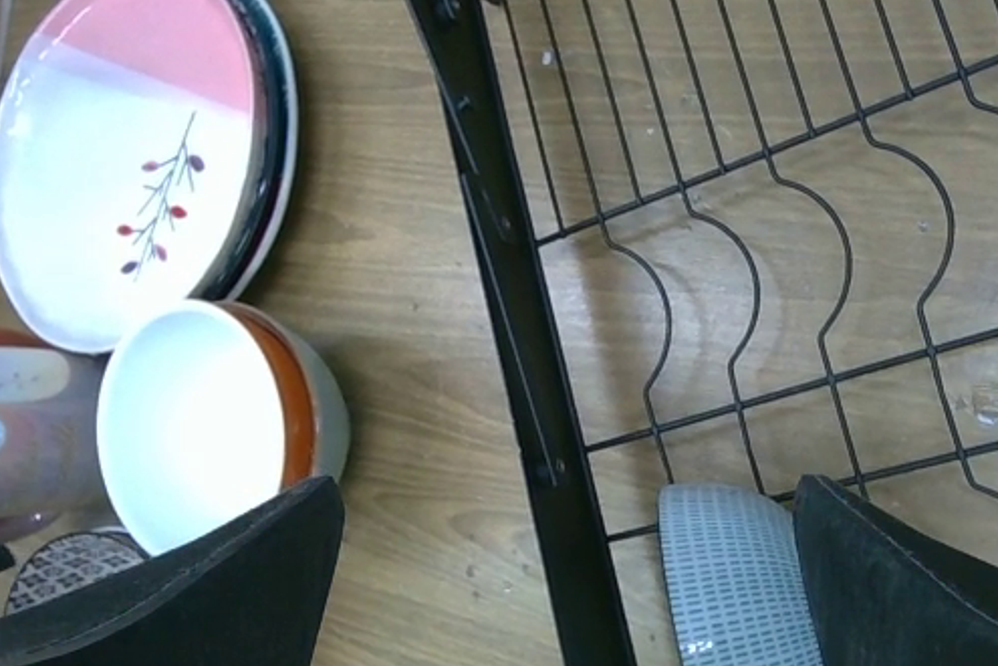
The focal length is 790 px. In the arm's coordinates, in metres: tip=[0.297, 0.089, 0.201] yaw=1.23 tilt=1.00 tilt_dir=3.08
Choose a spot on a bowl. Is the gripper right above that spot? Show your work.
Bowl: pixel (732, 564)
Spot straight below the gripper: (766, 470)
Gap right in the picture ≈ 0.011 m (measured parallel to the ground, though from here the point appears left of the landing spot)
Gap up in the picture ≈ -0.023 m
Picture right, in the arm's axes = (cos(yaw), sin(yaw)) = (cos(1.23), sin(1.23)) = (0.334, 0.942)
Picture up, in the arm's axes = (-sin(yaw), cos(yaw)) = (-0.942, 0.334)
Move = gap right · picture right + gap up · picture up = 0.011 · (0.334, 0.942) + (-0.023) · (-0.942, 0.334) = (0.025, 0.003) m
New position = tip + move = (0.297, 0.089) + (0.025, 0.003) = (0.322, 0.092) m
Distance to move = √(0.025² + 0.003²) = 0.025 m
Lined up (within 0.02 m)? 0.025 ≥ 0.02, so no
